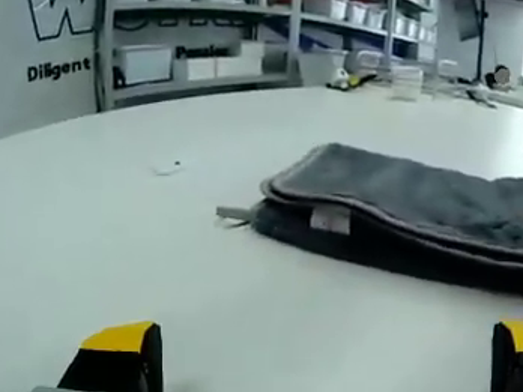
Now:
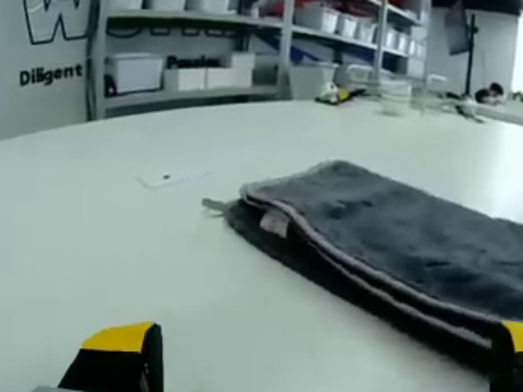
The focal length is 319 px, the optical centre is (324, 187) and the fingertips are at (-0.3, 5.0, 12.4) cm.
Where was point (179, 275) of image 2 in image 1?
[187, 265]
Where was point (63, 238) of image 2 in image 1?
[71, 230]
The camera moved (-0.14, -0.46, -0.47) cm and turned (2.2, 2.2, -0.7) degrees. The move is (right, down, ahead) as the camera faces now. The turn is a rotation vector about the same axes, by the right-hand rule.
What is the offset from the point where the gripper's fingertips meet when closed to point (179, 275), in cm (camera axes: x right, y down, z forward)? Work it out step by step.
In image 1: (187, 265)
Lens distortion: too large to triangulate
Estimated depth ≈ 21.3 cm
Right of the camera ≈ -10.8 cm
Down from the camera ≈ 6.5 cm
Offset = (right, down, depth) − fingertips = (-10.8, 6.5, 21.3) − (-0.3, 5.0, 12.4) = (-10.5, 1.5, 8.9) cm
Between the fingers? no
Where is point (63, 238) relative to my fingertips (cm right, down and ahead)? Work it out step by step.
In image 1: (71, 230)
Lens distortion: too large to triangulate
Estimated depth ≈ 22.4 cm
Right of the camera ≈ -24.7 cm
Down from the camera ≈ 4.8 cm
Offset = (right, down, depth) − fingertips = (-24.7, 4.8, 22.4) − (-0.3, 5.0, 12.4) = (-24.4, -0.2, 10.0) cm
Between the fingers? no
